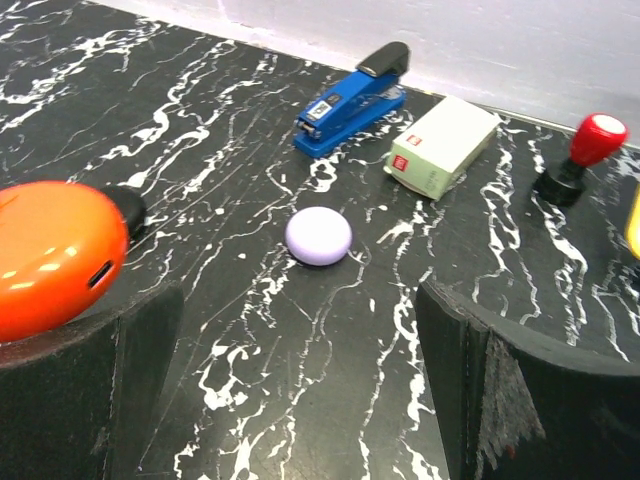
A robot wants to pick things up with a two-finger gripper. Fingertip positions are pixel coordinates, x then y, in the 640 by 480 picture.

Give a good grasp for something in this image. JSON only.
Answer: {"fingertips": [[325, 84], [413, 95]]}

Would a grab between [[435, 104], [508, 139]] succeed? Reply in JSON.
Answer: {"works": false, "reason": "misses"}

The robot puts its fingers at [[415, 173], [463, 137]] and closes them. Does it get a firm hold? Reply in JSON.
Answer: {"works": false, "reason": "too_narrow"}

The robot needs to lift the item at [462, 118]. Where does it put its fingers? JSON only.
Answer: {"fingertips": [[390, 142], [472, 188]]}

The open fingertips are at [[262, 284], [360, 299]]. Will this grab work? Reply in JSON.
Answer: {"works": false, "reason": "misses"}

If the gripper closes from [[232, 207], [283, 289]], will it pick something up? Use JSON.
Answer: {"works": false, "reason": "misses"}

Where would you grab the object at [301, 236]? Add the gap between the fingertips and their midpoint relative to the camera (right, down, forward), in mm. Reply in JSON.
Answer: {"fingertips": [[272, 236], [362, 248]], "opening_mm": 69, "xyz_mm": [-2, -1, 302]}

